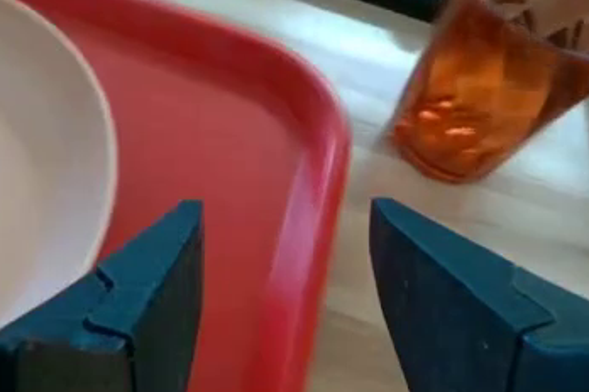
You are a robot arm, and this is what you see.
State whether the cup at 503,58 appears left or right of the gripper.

right

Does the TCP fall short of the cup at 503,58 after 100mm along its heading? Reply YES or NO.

YES

